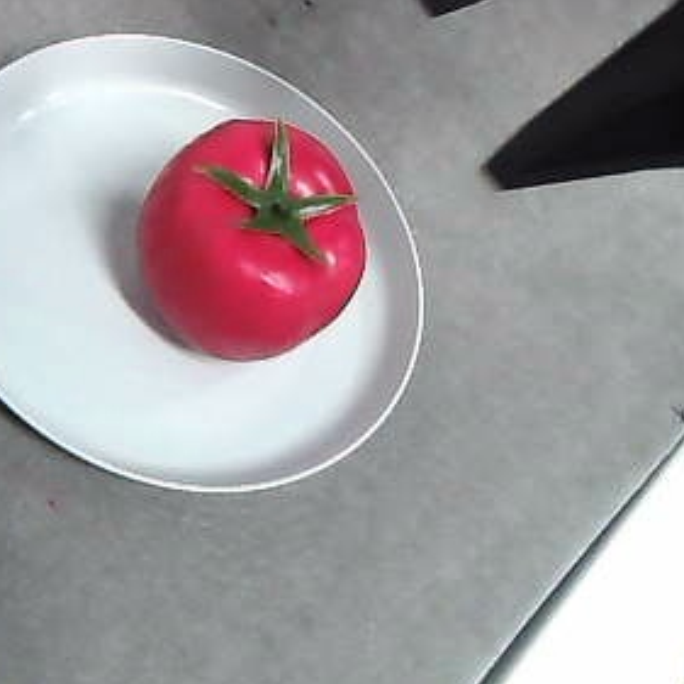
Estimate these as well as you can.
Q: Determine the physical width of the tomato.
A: 79 mm.
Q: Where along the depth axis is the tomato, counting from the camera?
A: 364 mm.
